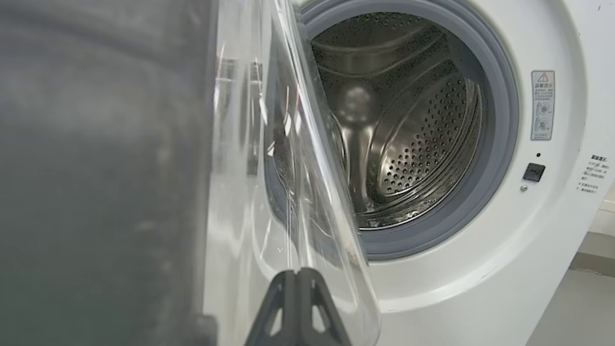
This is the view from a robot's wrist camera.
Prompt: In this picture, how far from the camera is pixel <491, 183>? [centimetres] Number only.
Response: 49.6

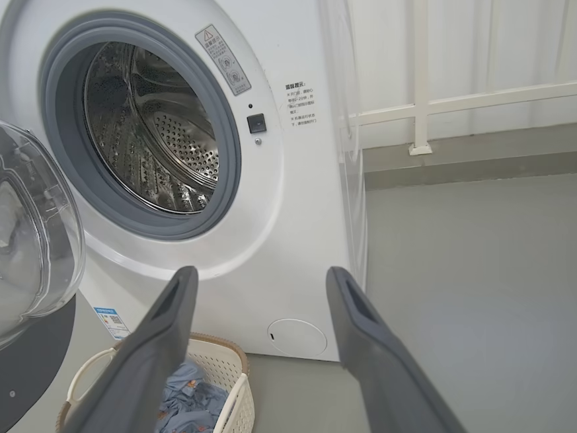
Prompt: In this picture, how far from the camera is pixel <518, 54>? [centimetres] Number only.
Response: 94.3

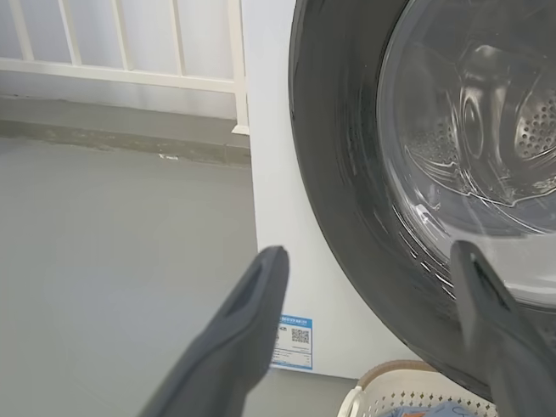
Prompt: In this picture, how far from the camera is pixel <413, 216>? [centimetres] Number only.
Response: 44.9

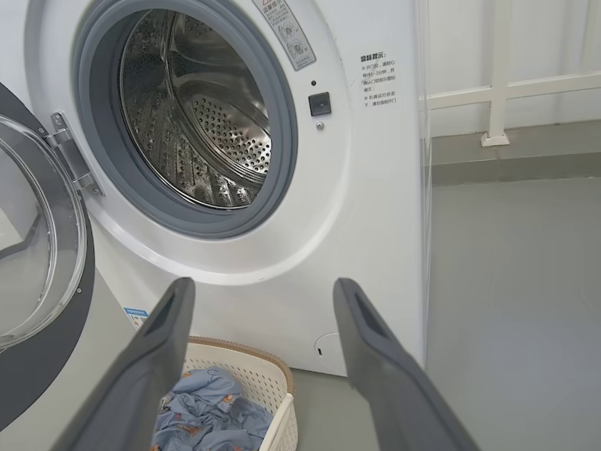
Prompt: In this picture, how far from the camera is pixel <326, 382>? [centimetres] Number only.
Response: 56.2

